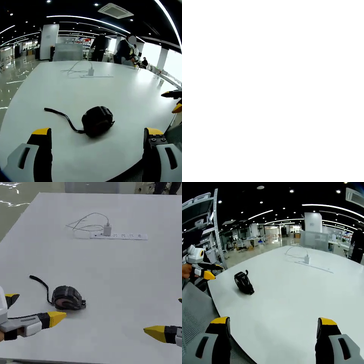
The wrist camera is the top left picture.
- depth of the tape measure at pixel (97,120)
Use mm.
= 186
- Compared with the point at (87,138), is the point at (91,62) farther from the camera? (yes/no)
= Yes
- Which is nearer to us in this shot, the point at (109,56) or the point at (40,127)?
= point at (40,127)
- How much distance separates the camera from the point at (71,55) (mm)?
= 1101
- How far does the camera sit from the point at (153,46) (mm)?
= 3729
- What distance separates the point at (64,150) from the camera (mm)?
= 167
